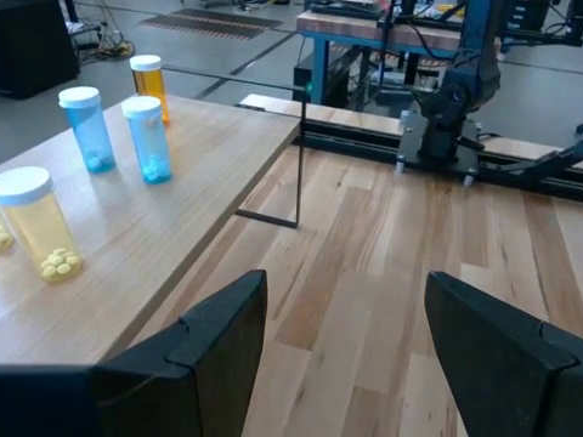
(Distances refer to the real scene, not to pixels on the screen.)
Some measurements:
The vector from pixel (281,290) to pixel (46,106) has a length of 292.7 centimeters.
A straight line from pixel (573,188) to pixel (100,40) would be 403.7 centimeters long.
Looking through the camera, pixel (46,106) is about 271.8 centimeters away.
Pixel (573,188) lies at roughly 55.2 centimeters from the camera.
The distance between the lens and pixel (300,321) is 38.8 centimeters.
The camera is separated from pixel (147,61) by 36.4 centimeters.
